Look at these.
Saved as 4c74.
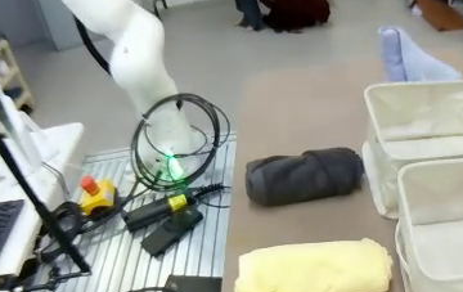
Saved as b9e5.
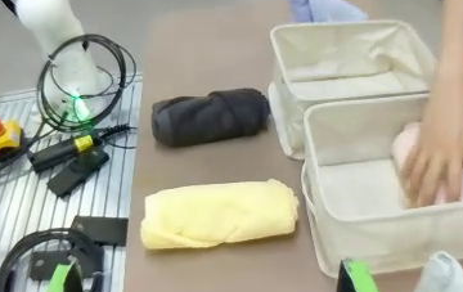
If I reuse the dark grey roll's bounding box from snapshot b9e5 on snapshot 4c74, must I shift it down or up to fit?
Down.
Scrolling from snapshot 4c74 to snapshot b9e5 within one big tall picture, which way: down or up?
Down.
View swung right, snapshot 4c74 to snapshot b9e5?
Yes.
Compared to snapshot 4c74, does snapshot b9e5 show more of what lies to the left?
No.
